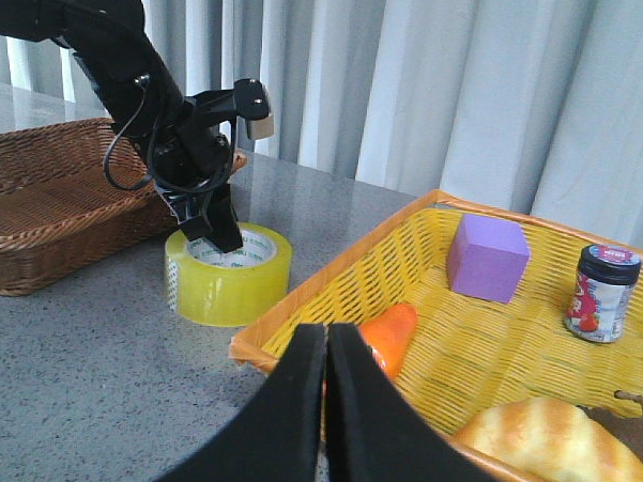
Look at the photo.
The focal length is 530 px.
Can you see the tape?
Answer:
Yep
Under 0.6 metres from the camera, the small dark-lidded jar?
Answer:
Yep
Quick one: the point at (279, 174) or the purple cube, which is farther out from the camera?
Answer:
The point at (279, 174)
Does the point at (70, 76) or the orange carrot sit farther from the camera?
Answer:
The point at (70, 76)
